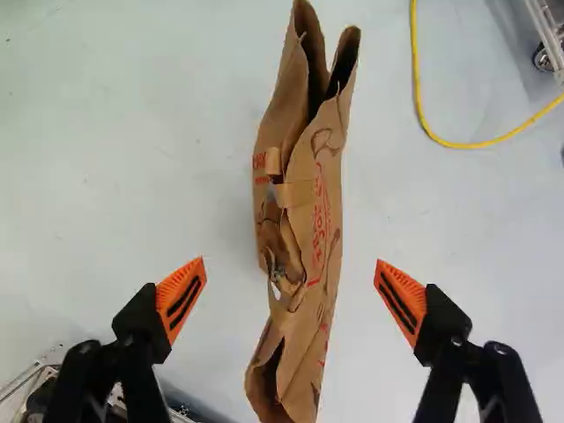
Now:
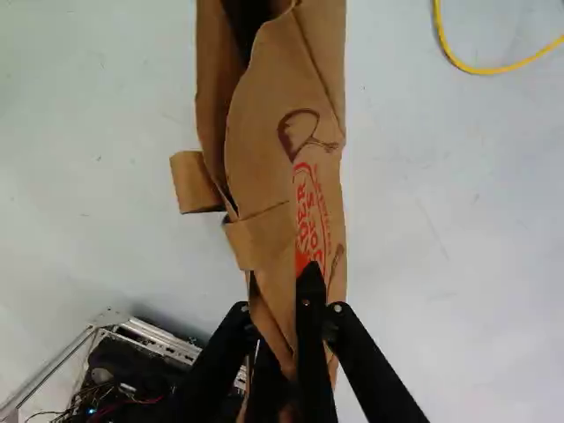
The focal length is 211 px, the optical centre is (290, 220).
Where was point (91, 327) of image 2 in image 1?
[37, 364]
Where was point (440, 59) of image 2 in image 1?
[419, 132]
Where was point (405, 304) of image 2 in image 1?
[383, 361]
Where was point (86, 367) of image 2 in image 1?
[23, 410]
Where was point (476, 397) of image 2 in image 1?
out of view
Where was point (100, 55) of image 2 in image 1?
[105, 89]
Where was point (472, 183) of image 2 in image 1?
[447, 243]
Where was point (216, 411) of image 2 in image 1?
on the gripper
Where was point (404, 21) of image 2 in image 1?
[389, 98]
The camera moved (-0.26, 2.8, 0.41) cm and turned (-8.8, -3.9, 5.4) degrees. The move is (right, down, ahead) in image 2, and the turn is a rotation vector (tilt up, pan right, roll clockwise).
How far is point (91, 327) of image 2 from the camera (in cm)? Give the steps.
In image 1: (37, 364)
Lens distortion: too large to triangulate
Depth ≈ 45.9 cm
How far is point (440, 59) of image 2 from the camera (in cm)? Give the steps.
In image 1: (419, 132)
Lens distortion: too large to triangulate
Depth ≈ 41.1 cm
